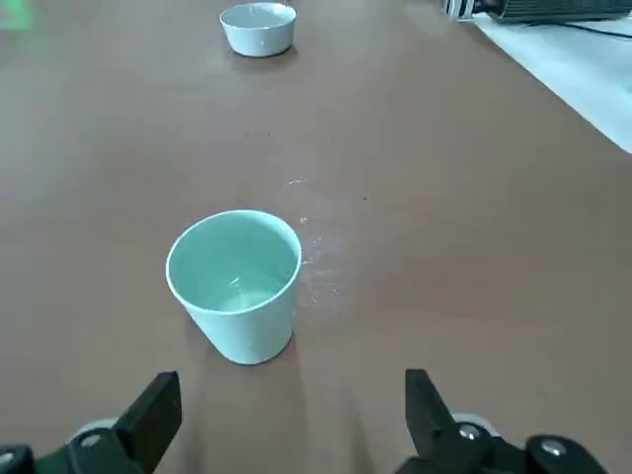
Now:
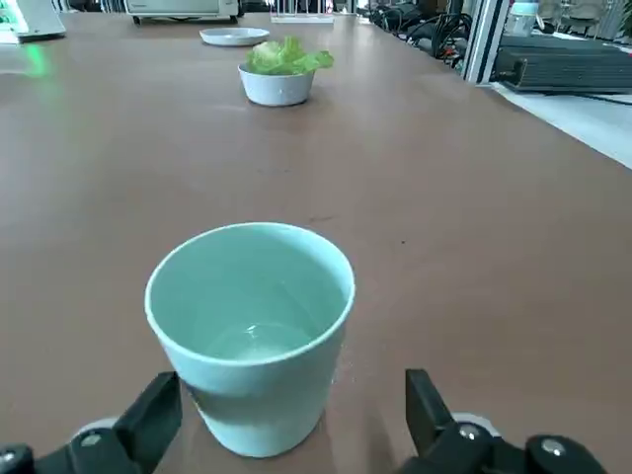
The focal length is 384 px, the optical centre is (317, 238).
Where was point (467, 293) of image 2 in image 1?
[407, 242]
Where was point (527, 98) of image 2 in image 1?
[509, 31]
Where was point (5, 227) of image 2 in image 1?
[40, 199]
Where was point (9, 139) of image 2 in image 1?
[19, 109]
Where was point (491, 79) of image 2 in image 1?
[474, 10]
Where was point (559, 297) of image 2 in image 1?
[479, 242]
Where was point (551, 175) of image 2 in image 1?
[505, 125]
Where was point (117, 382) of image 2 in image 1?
[149, 318]
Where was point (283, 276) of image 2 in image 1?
[258, 243]
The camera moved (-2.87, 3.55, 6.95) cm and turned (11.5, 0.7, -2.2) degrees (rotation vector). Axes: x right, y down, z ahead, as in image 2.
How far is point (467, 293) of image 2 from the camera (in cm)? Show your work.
Match in image 1: (407, 242)
Lens distortion: small
Without the rotation = (407, 242) rotated by (-11.5, -0.7, 2.2) degrees = (402, 324)
Parallax in x = 402 - 467 = -65 px
Pixels from centre = 402 - 317 = 85 px
Depth = (focal length × move right - pixels from centre × move ahead) / parallax = (384 × (-2.87) - 85 × 6.95) / (-65) = (-1102.08 - 590.75) / (-65) = -1692.83 / (-65) = 26.0 cm
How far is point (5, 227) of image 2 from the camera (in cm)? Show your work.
Match in image 1: (40, 199)
Lens distortion: small
Without the rotation = (40, 199) rotated by (-11.5, -0.7, 2.2) degrees = (34, 266)
Parallax in y = 266 - 227 = 39 px
Pixels from centre = 266 - 238 = 28 px
Depth = (focal length × move down - pixels from centre × move ahead) / parallax = (384 × 3.55 - 28 × 6.95) / 39 = (1363.2 - 194.6) / 39 = 1168.6 / 39 = 30.0 cm
